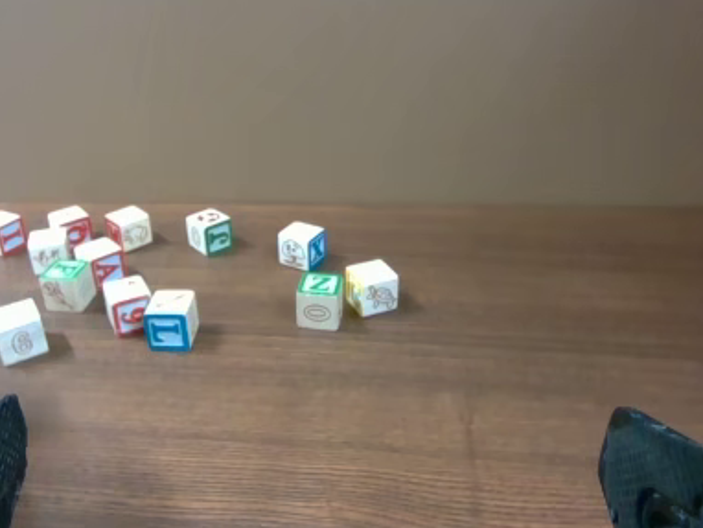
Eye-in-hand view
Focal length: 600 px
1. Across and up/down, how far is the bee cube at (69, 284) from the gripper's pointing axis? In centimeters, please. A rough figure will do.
19 centimetres to the left / 16 centimetres down
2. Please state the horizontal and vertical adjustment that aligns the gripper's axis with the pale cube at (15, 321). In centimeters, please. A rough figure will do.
20 centimetres to the left / 16 centimetres down
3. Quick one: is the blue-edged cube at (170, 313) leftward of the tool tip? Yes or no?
yes
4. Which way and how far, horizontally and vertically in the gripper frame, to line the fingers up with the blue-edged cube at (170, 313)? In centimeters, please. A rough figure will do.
10 centimetres to the left / 16 centimetres down
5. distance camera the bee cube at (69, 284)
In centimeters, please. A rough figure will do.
45 centimetres
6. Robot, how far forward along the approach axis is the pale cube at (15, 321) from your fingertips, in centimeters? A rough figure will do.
26 centimetres
